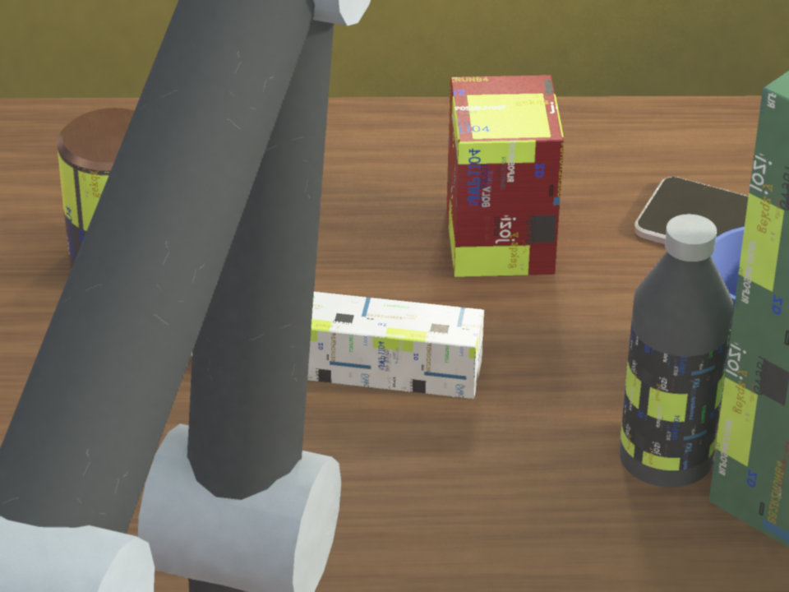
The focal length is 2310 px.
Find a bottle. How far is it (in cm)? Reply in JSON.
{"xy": [676, 360], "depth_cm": 141.3}
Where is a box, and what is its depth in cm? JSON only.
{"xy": [504, 175], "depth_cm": 159.2}
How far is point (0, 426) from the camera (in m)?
1.519
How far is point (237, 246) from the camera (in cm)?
113.0
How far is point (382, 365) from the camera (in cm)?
153.8
